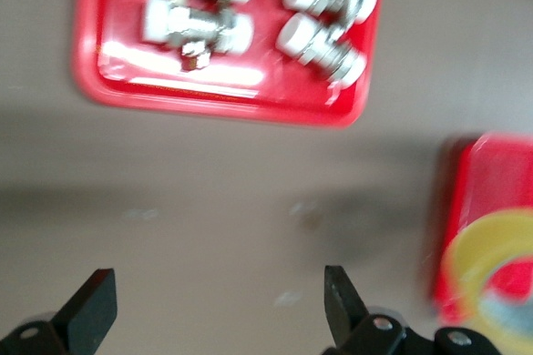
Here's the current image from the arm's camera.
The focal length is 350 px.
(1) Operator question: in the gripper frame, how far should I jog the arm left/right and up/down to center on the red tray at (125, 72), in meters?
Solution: Left by 0.111 meters, then up by 0.114 meters.
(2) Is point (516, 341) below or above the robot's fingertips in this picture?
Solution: Below.
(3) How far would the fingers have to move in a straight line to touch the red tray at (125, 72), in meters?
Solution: 0.258 meters.
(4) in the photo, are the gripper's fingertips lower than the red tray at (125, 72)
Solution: Yes.
